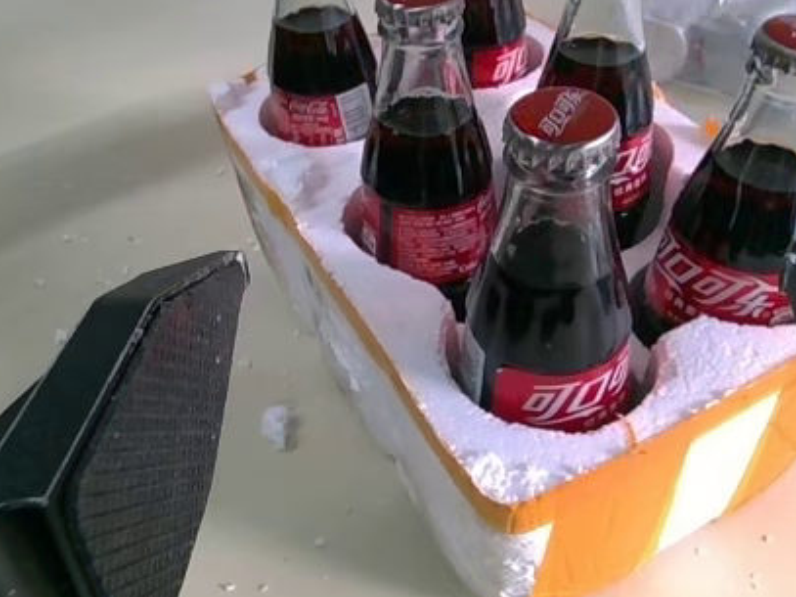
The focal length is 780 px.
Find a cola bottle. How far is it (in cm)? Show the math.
Position in the image: (429, 200)
Endpoints: (367, 142), (490, 147)
Apparent size = √((490 - 367)² + (147 - 142)²) = 123 px
True size ≈ 4.2 cm
Distance = focal length · true size / apparent size = 780 · 4.2 / 123 = 26.6 cm
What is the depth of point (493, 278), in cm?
20.3
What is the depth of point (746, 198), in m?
0.221
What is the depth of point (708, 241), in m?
0.231
